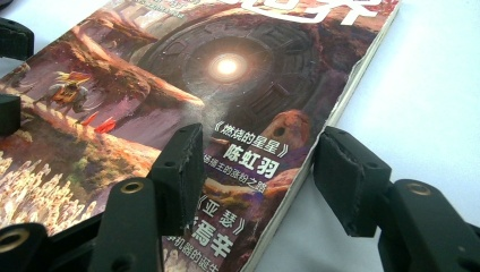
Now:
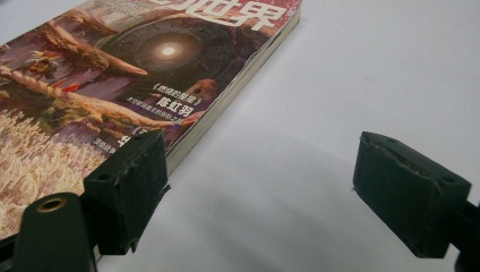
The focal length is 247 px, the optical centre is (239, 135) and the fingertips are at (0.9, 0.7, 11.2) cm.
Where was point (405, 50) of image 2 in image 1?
out of view
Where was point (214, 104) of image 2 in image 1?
[309, 156]
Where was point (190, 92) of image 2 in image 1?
[269, 134]
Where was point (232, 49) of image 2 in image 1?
[319, 58]
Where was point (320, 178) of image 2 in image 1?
out of view
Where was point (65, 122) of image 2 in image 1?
[102, 183]
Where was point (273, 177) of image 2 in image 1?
out of view
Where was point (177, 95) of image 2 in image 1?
[250, 141]
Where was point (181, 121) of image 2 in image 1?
[264, 187]
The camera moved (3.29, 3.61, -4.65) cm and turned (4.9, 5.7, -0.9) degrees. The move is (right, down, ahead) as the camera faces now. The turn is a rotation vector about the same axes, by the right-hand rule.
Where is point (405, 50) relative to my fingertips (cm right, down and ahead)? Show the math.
Match in image 1: out of view, so can't triangulate
Depth ≈ 19.3 cm
Right of the camera ≈ 13.1 cm
Down from the camera ≈ -6.8 cm
Offset = (right, down, depth) − fingertips = (13.1, -6.8, 19.3) − (0.9, 0.7, 11.2) = (12.2, -7.5, 8.1) cm
Between the fingers? no
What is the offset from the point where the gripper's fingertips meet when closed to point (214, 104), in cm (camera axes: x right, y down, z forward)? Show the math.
Match in image 1: (309, 156)
Lens distortion: small
Without the rotation = (309, 156) rotated by (-4.9, -5.7, 0.9) degrees = (283, 178)
Parallax in y = 178 − 104 = 74 px
Pixels from centre = 178 − 135 = 43 px
Depth = (focal length × move down − pixels from centre × move ahead) ÷ parallax = (247 × 3.61 − 43 × (-4.65)) ÷ 74 = (891.67 − (-199.95)) ÷ 74 = 1091.62 ÷ 74 = 14.8 cm
Right of the camera = (x − centre x) × depth ÷ focal length = (214 − 239) × 14.8 ÷ 247 = -1.5 cm
Down from the camera = (y − centre y) × depth ÷ focal length = (104 − 135) × 14.8 ÷ 247 = -1.9 cm
Offset = (right, down, depth) − fingertips = (-1.5, -1.9, 14.8) − (0.9, 0.7, 11.2) = (-2.4, -2.6, 3.6) cm
Between the fingers? no
